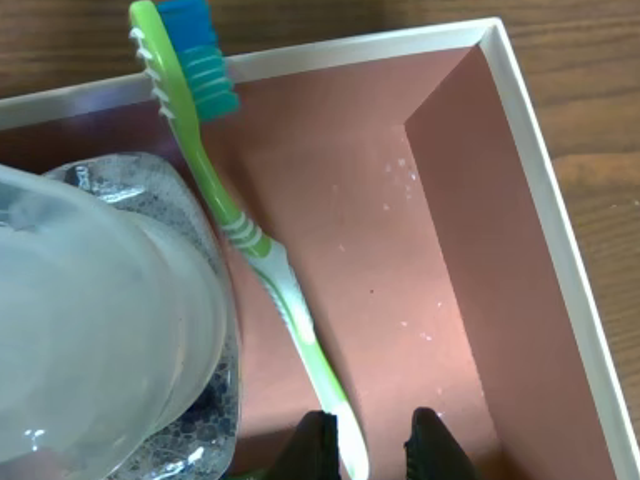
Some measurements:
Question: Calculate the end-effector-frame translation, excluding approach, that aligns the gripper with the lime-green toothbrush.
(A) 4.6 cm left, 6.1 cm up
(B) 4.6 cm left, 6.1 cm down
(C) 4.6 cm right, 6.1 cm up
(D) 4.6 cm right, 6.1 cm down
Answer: A

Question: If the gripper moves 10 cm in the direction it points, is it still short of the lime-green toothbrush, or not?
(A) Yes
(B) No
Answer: B

